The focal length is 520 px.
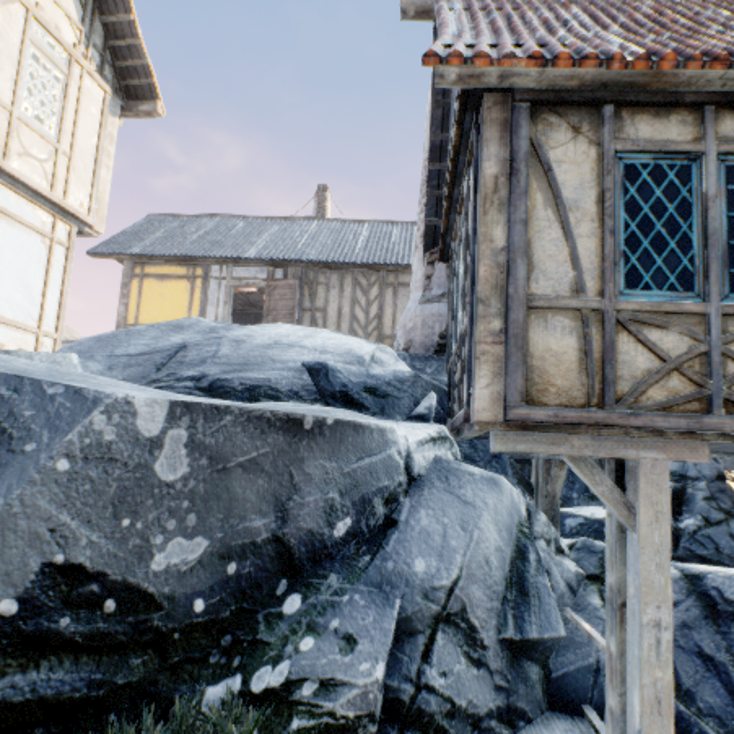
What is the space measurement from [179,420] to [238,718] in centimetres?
211

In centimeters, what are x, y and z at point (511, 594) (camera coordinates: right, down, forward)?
(153, 240, 531)

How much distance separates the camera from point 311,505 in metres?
4.37

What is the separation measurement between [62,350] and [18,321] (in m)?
3.83

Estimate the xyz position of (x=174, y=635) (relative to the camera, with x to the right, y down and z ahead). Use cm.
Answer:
(-137, 193, 369)

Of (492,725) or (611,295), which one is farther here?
(492,725)

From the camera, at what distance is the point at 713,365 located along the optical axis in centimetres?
417

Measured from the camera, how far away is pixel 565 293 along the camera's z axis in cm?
443

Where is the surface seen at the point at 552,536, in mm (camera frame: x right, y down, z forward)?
(2454, 2240, 6677)

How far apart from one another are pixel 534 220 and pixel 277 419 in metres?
2.79

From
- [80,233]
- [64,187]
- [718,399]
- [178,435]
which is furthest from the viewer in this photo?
[80,233]

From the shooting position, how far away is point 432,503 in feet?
17.1

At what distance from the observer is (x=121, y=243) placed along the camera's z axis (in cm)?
1846

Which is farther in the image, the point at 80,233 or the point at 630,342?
the point at 80,233

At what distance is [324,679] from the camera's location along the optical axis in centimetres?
372

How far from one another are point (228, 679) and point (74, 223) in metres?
9.72

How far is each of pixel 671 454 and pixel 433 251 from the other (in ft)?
18.6

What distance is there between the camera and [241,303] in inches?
886

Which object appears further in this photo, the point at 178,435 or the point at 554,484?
the point at 554,484

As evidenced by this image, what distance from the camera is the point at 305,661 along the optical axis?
12.5 feet

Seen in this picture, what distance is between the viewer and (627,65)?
431 cm

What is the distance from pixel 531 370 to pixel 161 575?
321cm

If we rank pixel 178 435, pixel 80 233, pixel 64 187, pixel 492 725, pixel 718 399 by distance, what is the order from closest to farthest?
pixel 178 435 → pixel 718 399 → pixel 492 725 → pixel 64 187 → pixel 80 233
